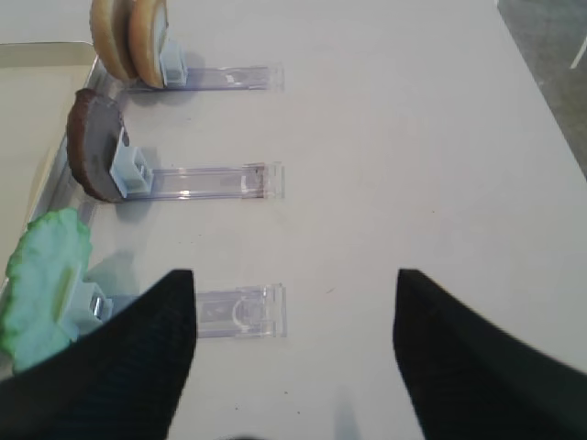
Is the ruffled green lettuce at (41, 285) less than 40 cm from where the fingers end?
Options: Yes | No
Yes
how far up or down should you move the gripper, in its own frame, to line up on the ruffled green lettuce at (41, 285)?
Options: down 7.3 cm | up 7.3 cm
down 7.3 cm
